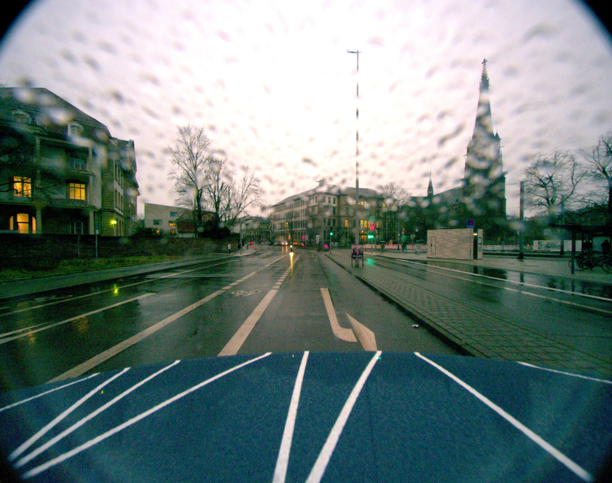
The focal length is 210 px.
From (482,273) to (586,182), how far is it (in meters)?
50.6

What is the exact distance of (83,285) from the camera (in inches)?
352

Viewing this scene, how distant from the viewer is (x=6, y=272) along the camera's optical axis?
1004 centimetres

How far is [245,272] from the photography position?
13013 millimetres

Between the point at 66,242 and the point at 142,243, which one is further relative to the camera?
the point at 142,243

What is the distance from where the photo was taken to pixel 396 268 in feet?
44.8

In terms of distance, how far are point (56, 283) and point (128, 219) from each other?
40255mm

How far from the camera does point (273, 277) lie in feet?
35.2

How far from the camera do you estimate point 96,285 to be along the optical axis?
907cm

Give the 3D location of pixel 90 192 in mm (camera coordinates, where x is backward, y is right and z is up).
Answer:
(-28015, -28259, 6692)

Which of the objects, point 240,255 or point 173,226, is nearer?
point 240,255

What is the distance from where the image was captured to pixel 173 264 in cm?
1688

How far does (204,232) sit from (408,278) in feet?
95.1

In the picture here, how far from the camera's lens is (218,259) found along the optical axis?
885 inches

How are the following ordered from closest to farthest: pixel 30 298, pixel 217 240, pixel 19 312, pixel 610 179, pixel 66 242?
1. pixel 19 312
2. pixel 30 298
3. pixel 66 242
4. pixel 217 240
5. pixel 610 179

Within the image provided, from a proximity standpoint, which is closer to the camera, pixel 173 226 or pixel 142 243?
pixel 142 243

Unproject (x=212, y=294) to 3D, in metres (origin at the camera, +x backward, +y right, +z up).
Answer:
(-7.26, -3.20, -1.70)

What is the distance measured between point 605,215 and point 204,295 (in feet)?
210

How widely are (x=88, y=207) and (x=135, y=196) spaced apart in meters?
28.3

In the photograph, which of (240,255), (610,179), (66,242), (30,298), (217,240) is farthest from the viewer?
(610,179)

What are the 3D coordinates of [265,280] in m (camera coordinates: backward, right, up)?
(-10.00, -1.96, -1.69)

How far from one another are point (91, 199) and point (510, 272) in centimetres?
4327

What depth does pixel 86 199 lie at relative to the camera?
1176 inches
